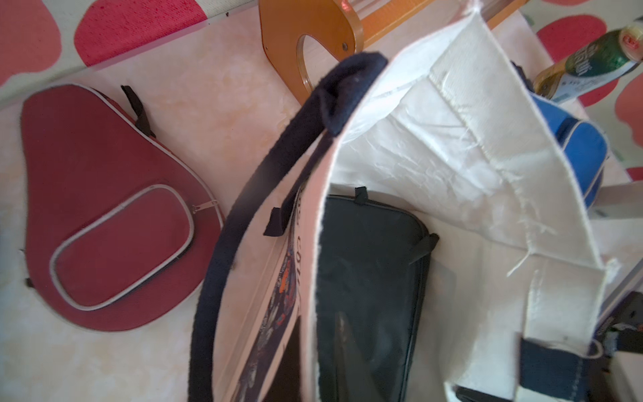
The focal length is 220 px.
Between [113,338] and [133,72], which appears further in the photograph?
[133,72]

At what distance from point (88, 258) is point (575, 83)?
0.71 m

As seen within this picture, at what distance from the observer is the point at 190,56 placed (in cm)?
33.4

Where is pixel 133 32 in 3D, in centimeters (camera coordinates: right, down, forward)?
(-26.8, -22.4, 32.6)

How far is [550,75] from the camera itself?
1.288 feet

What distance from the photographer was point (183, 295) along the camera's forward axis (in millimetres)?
264

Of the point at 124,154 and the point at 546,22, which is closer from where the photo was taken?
the point at 124,154

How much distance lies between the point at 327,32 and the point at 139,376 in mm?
411

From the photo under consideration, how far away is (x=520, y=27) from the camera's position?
44.5 cm

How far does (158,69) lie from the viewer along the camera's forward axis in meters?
0.32

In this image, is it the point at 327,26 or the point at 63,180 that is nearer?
the point at 327,26

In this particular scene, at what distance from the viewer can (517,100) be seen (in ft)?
0.40

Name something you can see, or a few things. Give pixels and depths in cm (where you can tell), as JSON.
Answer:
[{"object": "navy strap", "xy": [243, 208]}, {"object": "black-edged pouch", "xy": [369, 278]}, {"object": "maroon case", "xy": [104, 208], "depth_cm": 25.3}]

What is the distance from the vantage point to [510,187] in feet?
0.51

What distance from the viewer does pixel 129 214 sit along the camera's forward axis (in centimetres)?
25.0

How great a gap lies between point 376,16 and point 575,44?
1.853 feet

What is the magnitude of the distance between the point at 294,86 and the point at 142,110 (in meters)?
0.21

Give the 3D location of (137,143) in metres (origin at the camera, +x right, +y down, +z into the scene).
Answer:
(-0.221, -0.062, 0.276)
